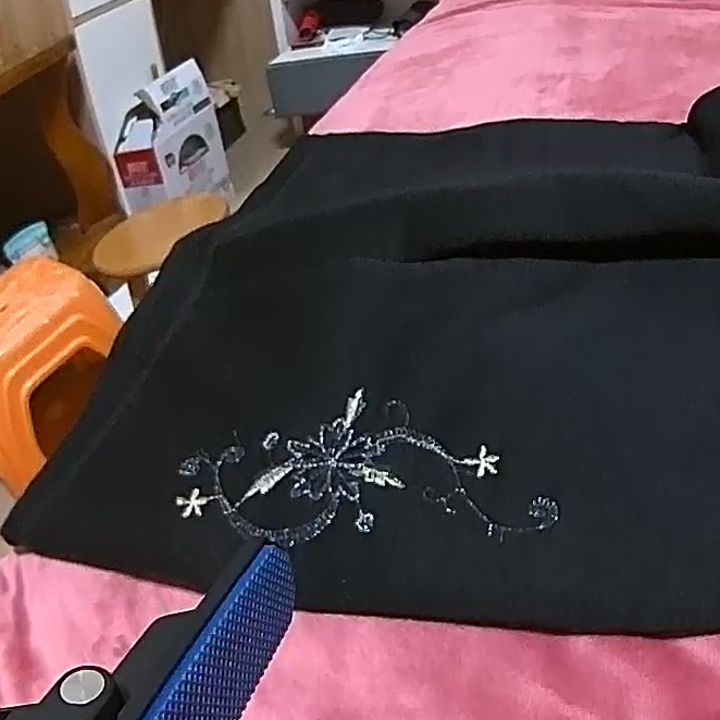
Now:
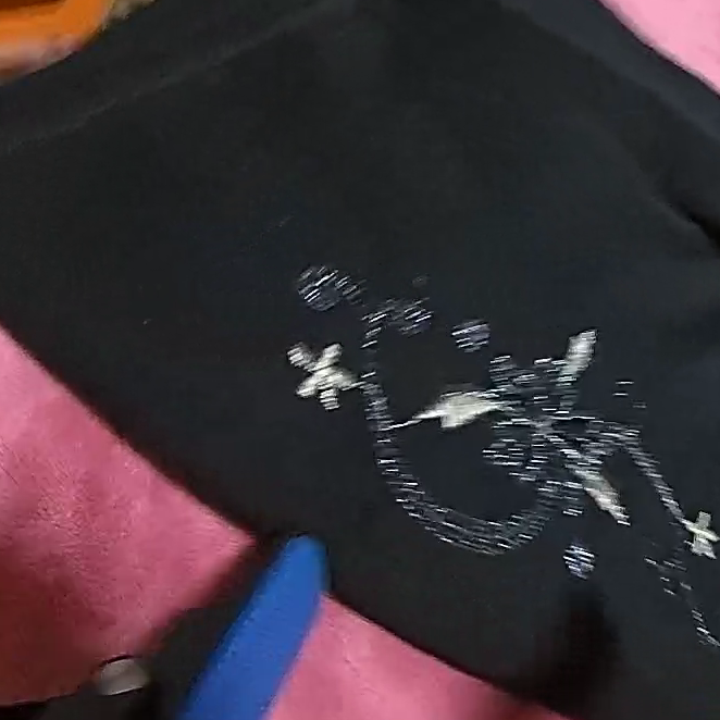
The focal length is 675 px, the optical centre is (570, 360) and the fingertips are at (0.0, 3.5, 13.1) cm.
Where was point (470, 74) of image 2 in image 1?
[263, 289]
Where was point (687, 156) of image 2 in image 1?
[434, 216]
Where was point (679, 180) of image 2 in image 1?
[431, 238]
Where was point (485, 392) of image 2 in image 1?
[283, 464]
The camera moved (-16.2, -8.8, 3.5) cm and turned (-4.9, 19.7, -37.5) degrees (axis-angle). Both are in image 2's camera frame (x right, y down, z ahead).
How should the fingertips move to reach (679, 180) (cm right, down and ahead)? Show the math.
Match in image 1: (431, 238)
Lens distortion: small
Corrected for the turn = (431, 238) rotated by (4.9, -19.7, 37.5) degrees = (317, 14)
Parallax in x = 317 − 679 = -362 px
Pixels from centre = 317 − 570 = -253 px
Depth = (focal length × move right − pixels from centre × move ahead) ÷ parallax = (675 × (-16.2) − (-253) × 3.5) ÷ (-362) = (-10935 − (-885.5)) ÷ (-362) = -10049.5 ÷ (-362) = 27.8 cm
Right of the camera ≈ 4.6 cm
Down from the camera ≈ -7.7 cm
Offset = (right, down, depth) − fingertips = (4.6, -7.7, 27.8) − (0.0, 3.5, 13.1) = (4.6, -11.2, 14.7) cm
Would the fingertips close on that exact spot? no
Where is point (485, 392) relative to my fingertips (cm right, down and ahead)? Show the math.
Match in image 1: (283, 464)
Lens distortion: significant, but it mostly cancels in the depth
Corrected for the turn = (283, 464) rotated by (4.9, -19.7, 37.5) degrees = (-23, 95)
Parallax in x = -23 − 485 = -508 px
Pixels from centre = -23 − 570 = -593 px
Depth = (focal length × move right − pixels from centre × move ahead) ÷ parallax = (675 × (-16.2) − (-593) × 3.5) ÷ (-508) = (-10935 − (-2075.5)) ÷ (-508) = -8859.5 ÷ (-508) = 17.4 cm
Right of the camera = (x − centre x) × depth ÷ focal length = (485 − 570) × 17.4 ÷ 675 = -2.2 cm
Down from the camera = (y − centre y) × depth ÷ focal length = (392 − 360) × 17.4 ÷ 675 = 0.8 cm
Offset = (right, down, depth) − fingertips = (-2.2, 0.8, 17.4) − (0.0, 3.5, 13.1) = (-2.2, -2.7, 4.3) cm
Would the fingertips close on that exact spot? no
